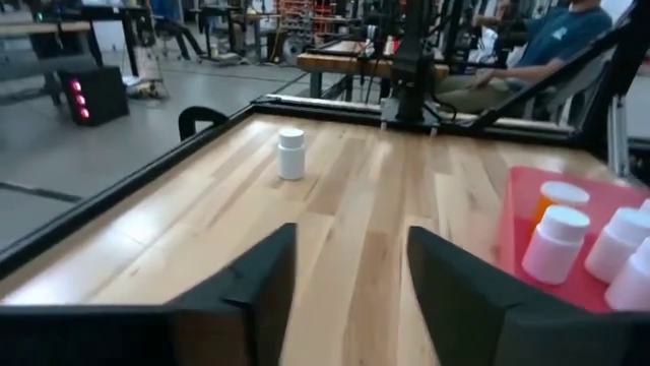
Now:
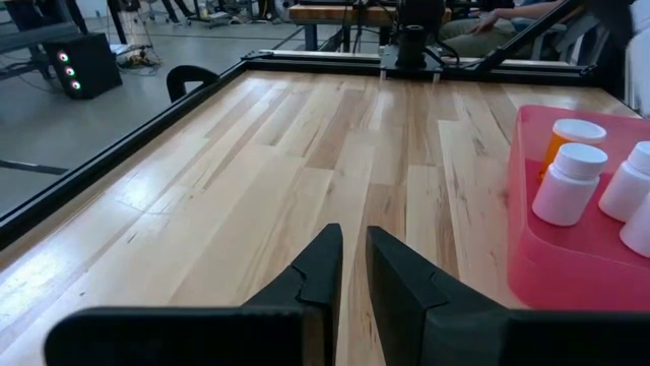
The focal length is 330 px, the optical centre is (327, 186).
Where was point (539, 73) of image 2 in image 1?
[530, 134]
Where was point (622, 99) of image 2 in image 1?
[606, 162]
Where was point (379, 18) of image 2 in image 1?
[381, 70]
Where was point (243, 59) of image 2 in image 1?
[251, 103]
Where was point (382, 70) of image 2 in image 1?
[383, 122]
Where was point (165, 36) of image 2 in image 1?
[175, 71]
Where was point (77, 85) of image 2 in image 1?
[86, 113]
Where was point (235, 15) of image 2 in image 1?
[244, 57]
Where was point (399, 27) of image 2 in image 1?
[399, 83]
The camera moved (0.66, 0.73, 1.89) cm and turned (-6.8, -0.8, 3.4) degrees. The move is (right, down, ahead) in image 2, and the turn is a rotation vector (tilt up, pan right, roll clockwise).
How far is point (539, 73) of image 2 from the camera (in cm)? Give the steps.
In image 1: (530, 134)
Lens distortion: small
Corrected for the turn = (530, 134) rotated by (6.8, 0.8, -3.4) degrees = (538, 80)
Shift in y = 80 - 73 = 7 px, too small to triangulate
Estimated depth ≈ 65.3 cm
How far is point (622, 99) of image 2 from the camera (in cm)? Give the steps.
In image 1: (606, 162)
Lens distortion: small
Corrected for the turn = (606, 162) rotated by (6.8, 0.8, -3.4) degrees = (616, 104)
Shift in x = 616 - 622 = -6 px, too small to triangulate
Estimated depth ≈ 57.4 cm
